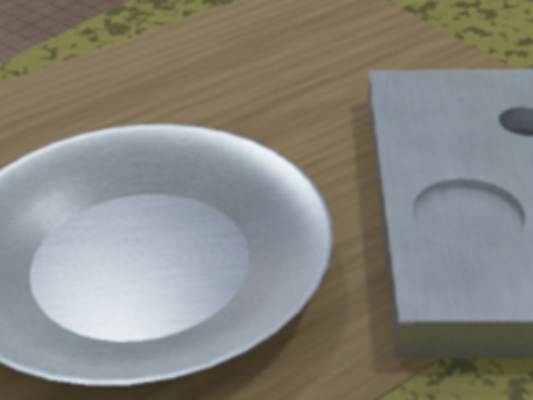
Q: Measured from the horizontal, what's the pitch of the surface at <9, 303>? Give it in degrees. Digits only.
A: 25
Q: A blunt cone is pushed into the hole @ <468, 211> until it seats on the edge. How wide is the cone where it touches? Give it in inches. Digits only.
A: 2
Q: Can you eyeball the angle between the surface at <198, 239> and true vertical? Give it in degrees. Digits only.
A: 90
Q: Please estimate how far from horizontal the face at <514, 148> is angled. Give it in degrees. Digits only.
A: 0
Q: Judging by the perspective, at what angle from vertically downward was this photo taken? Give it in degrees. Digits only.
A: 52
